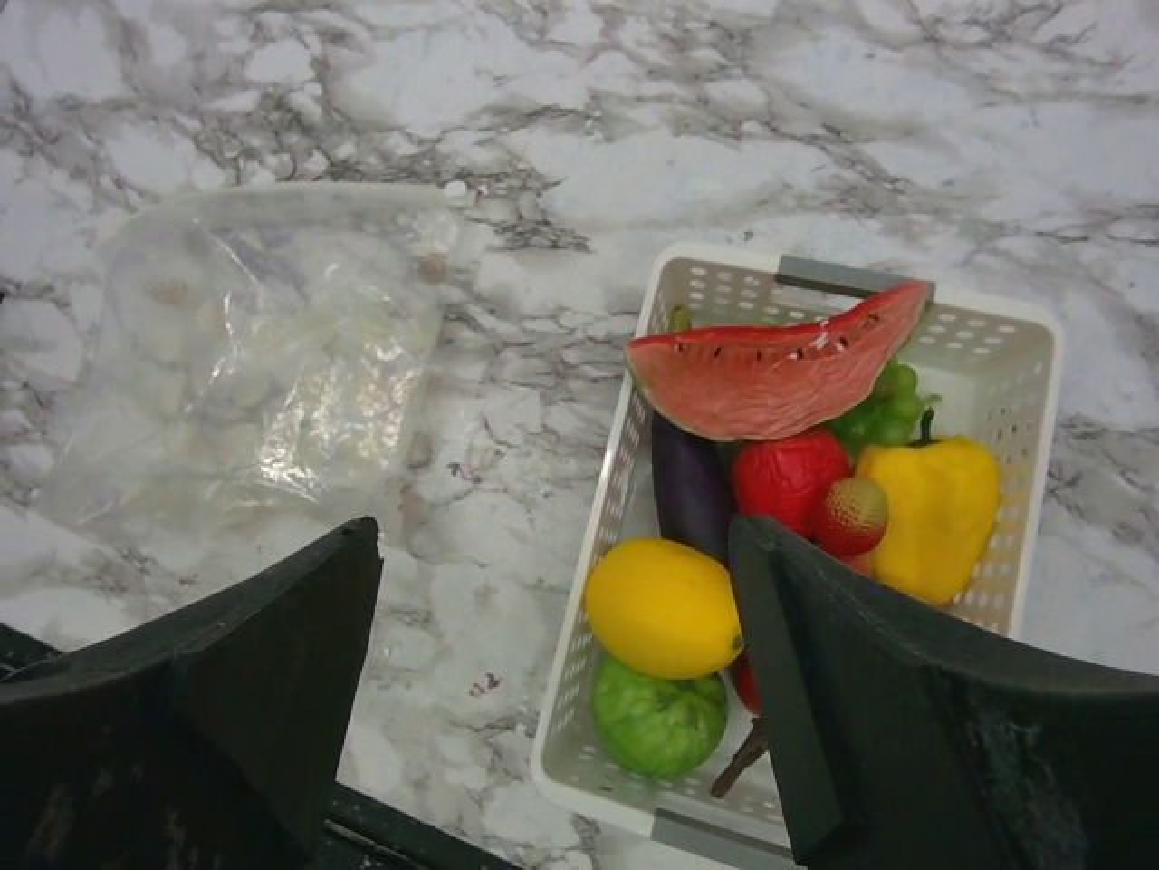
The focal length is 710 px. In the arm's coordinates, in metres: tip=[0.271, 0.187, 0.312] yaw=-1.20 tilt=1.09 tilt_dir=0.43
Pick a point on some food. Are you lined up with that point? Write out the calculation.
Food: pixel (658, 725)
Going straight down, the gripper lands at: (631, 567)
Offset right in the image ≈ 0.009 m
Offset up in the image ≈ -0.076 m
Image right, in the arm's axes = (cos(yaw), sin(yaw)) = (cos(-1.20), sin(-1.20)) = (0.362, -0.932)
Image up, in the arm's axes = (-sin(yaw), cos(yaw)) = (0.932, 0.362)
Move = offset right · image right + offset up · image up = 0.009 · (0.362, -0.932) + (-0.076) · (0.932, 0.362) = (-0.068, -0.036) m
Goal = tip + move = (0.271, 0.187) + (-0.068, -0.036) = (0.203, 0.151) m
Distance to move = √((-0.068)² + (-0.036)²) = 0.077 m
Lined up (within 0.02 m)? 0.077 ≥ 0.02, so no
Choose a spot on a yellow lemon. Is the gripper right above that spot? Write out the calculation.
Yellow lemon: pixel (658, 599)
Going straight down, the gripper lands at: (631, 567)
Offset right in the image ≈ 0.013 m
Offset up in the image ≈ -0.015 m
Image right, in the arm's axes = (cos(yaw), sin(yaw)) = (cos(-1.20), sin(-1.20)) = (0.362, -0.932)
Image up, in the arm's axes = (-sin(yaw), cos(yaw)) = (0.932, 0.362)
Move = offset right · image right + offset up · image up = 0.013 · (0.362, -0.932) + (-0.015) · (0.932, 0.362) = (-0.009, -0.018) m
Goal = tip + move = (0.271, 0.187) + (-0.009, -0.018) = (0.262, 0.169) m
Distance to move = √((-0.009)² + (-0.018)²) = 0.02012 m
Lined up (within 0.02 m)? 0.02012 ≥ 0.02, so no
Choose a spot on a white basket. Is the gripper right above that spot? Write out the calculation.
White basket: pixel (984, 352)
Going straight down, the gripper lands at: (631, 567)
Offset right in the image ≈ 0.199 m
Offset up in the image ≈ 0.116 m
Image right, in the arm's axes = (cos(yaw), sin(yaw)) = (cos(-1.20), sin(-1.20)) = (0.362, -0.932)
Image up, in the arm's axes = (-sin(yaw), cos(yaw)) = (0.932, 0.362)
Move = offset right · image right + offset up · image up = 0.199 · (0.362, -0.932) + 0.116 · (0.932, 0.362) = (0.180, -0.143) m
Goal = tip + move = (0.271, 0.187) + (0.180, -0.143) = (0.451, 0.044) m
Distance to move = √(0.180² + (-0.143)²) = 0.230 m
Lined up (within 0.02 m)? 0.230 ≥ 0.02, so no
